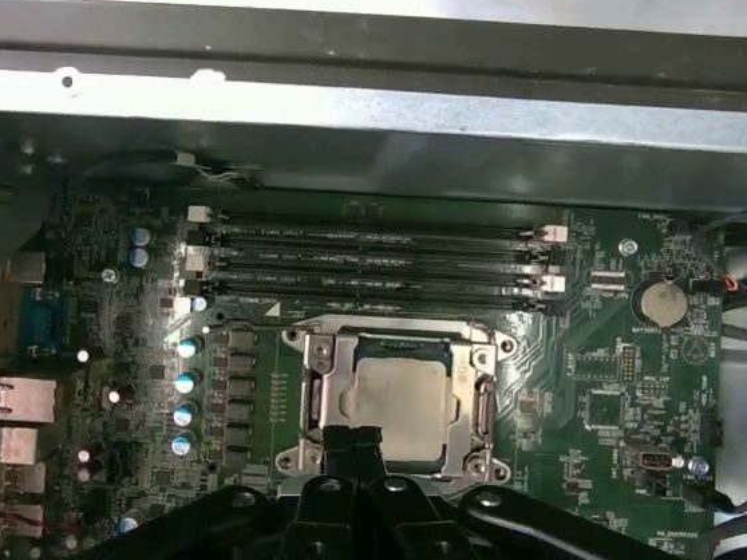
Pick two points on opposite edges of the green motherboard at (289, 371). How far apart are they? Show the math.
Physical span ≈ 30.0 cm
Endpoints: (15, 371), (718, 371)
Span in pixels = 718 - 15 = 703 px
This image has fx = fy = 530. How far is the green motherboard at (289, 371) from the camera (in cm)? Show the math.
Depth = focal length · physical span / span in pixels = 530 · 30.0 / 703 = 22.6 cm
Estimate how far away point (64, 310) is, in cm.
23.3
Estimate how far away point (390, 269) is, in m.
0.23
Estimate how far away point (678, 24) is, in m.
0.26
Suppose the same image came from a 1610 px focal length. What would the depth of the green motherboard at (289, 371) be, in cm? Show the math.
Depth = focal length · physical span / span in pixels = 1610 · 30.0 / 703 = 68.7 cm
